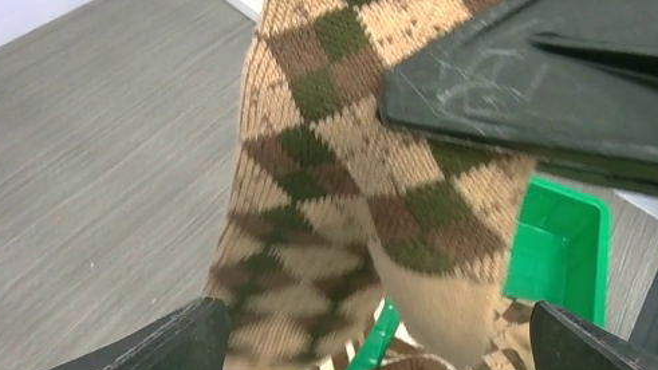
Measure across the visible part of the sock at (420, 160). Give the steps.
True span ≈ 7.2 cm
Edges: (240, 126), (526, 181)
Span in the image = √((526 - 240)² + (181 - 126)²) = 291 px
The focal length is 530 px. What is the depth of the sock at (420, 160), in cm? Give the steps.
Distance from the camera = focal length × true span / span in the image = 530 × 7.2 / 291 = 13.1 cm
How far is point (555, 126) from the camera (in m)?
0.115
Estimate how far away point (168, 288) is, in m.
0.452
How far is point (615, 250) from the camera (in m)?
0.575
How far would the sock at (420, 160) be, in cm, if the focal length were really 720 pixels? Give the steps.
Distance from the camera = focal length × true span / span in the image = 720 × 7.2 / 291 = 17.8 cm
